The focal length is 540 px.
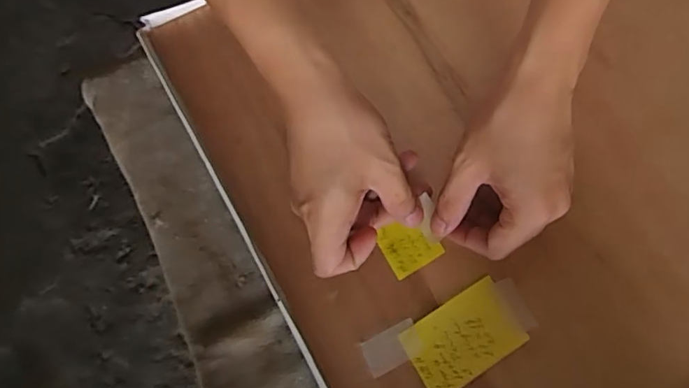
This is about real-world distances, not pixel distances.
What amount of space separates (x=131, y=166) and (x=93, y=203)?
0.946 m

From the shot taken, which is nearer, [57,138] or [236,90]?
[236,90]

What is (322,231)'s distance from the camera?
13.17 inches

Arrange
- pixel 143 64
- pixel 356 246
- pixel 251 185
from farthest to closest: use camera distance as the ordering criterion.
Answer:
pixel 143 64, pixel 251 185, pixel 356 246

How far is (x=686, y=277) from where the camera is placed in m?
0.359

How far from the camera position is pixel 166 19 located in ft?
1.515

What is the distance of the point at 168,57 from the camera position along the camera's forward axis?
1.499 ft

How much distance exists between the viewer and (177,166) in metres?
0.438

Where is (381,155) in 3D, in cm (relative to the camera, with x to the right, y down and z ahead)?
(2.4, -2.4, 32.7)

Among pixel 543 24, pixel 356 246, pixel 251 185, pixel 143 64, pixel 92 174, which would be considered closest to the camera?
pixel 543 24

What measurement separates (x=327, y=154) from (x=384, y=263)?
0.108 m

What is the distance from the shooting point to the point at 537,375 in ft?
1.147

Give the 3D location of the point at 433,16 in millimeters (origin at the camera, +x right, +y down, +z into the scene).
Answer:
(75, -148, 435)

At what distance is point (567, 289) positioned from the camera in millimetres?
365

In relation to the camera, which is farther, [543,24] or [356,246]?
[356,246]

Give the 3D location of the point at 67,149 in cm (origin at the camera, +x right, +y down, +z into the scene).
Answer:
(-60.8, -10.7, 134.8)

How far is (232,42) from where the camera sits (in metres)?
0.455

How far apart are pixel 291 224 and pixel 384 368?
0.120 metres

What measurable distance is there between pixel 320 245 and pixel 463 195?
0.095 meters

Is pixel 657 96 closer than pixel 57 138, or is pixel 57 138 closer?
pixel 657 96

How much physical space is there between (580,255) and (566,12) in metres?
0.176

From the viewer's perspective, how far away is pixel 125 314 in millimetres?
1224

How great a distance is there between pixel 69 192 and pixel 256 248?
107.5 centimetres
